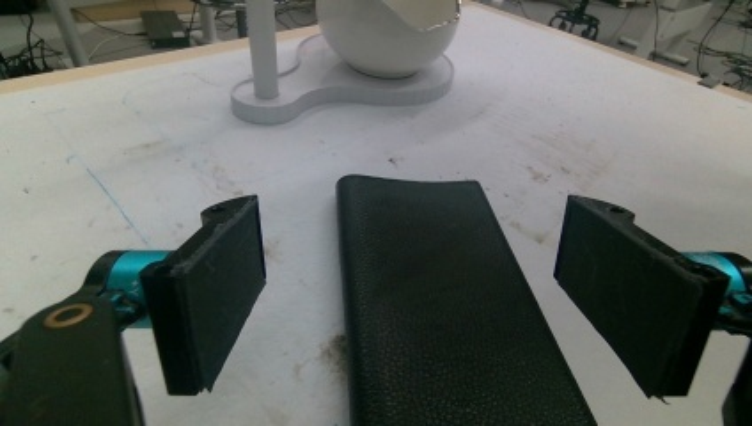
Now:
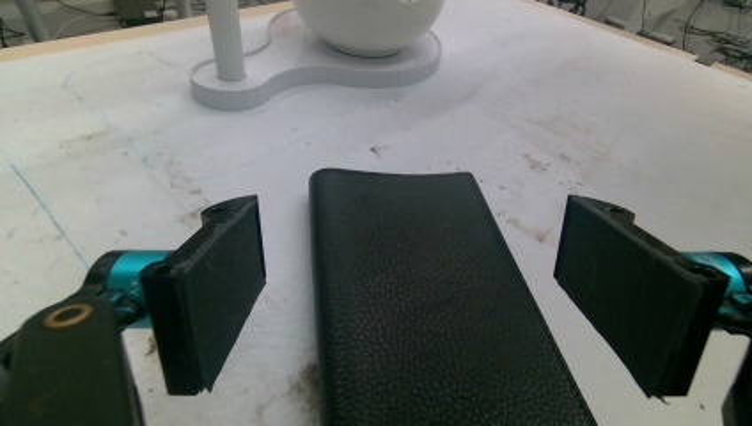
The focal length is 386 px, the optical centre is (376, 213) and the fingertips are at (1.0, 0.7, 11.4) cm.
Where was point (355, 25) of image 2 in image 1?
[376, 50]
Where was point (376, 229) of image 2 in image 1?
[394, 227]
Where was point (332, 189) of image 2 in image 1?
[356, 192]
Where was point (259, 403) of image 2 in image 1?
[297, 363]
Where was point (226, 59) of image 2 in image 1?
[262, 78]
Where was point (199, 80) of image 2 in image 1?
[238, 97]
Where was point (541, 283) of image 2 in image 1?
[542, 282]
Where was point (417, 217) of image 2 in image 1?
[430, 217]
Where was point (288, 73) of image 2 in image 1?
[315, 92]
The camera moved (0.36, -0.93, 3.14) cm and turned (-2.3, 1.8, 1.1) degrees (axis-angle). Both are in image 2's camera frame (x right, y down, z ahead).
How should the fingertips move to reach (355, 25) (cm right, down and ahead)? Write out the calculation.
Same point in image 1: (376, 50)
Lens distortion: small
With the camera's turn undone = (376, 50) rotated by (2.3, -1.8, -1.1) degrees = (360, 31)
Disparity in y = 31 - 25 = 6 px, too small to triangulate
Depth by eye ≈ 30.5 cm
Right of the camera = (x - centre x) · depth / focal length = (355 - 376) · 30.5 / 386 = -1.7 cm
Down from the camera = (y - centre y) · depth / focal length = (25 - 213) · 30.5 / 386 = -14.9 cm
Offset = (right, down, depth) - fingertips = (-1.7, -14.9, 30.5) - (1.0, 0.7, 11.4) = (-2.7, -15.6, 19.1) cm
Would the fingertips close on that exact spot? no
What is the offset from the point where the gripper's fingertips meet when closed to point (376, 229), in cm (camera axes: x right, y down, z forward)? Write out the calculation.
Same point in image 1: (394, 227)
Lens distortion: small
With the camera's turn undone = (394, 227) rotated by (2.3, -1.8, -1.1) degrees = (382, 211)
Disparity in y = 211 - 229 = -18 px
Pixels from centre = 211 - 213 = -2 px
Depth = (focal length · move down - pixels from centre · move ahead) / disparity = (386 · (-0.93) - (-2) · 3.14) / (-18) = (-358.98 - (-6.28)) / (-18) = -352.7 / (-18) = 19.6 cm
Right of the camera = (x - centre x) · depth / focal length = (376 - 376) · 19.6 / 386 = 0.0 cm
Down from the camera = (y - centre y) · depth / focal length = (229 - 213) · 19.6 / 386 = 0.8 cm
Offset = (right, down, depth) - fingertips = (0.0, 0.8, 19.6) - (1.0, 0.7, 11.4) = (-1.0, 0.1, 8.2) cm
Would the fingertips close on that exact spot? no
